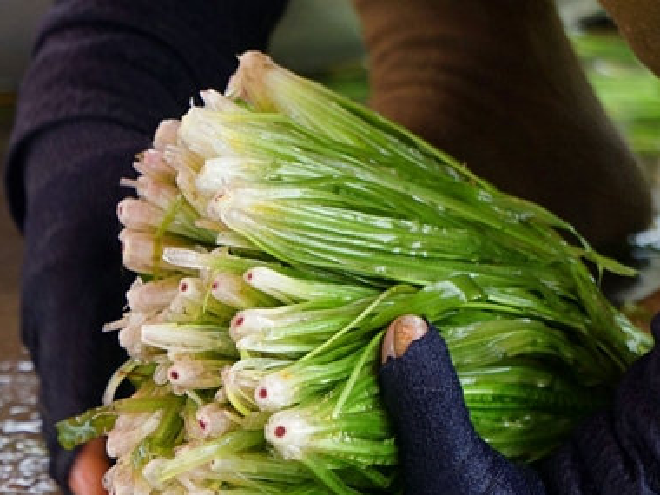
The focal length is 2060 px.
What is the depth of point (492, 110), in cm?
102.7
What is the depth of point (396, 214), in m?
0.762
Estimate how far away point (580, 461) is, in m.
0.769
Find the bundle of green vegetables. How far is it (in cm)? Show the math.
Position in the image: (316, 308)
Endpoints: (61, 428), (572, 230)
Span in the image = √((572 − 61)² + (428 − 230)²) = 548 px
Real span ≈ 20.0 cm
Depth = focal length × real span ÷ span in the image = 2060 × 20.0 ÷ 548 = 75.2 cm
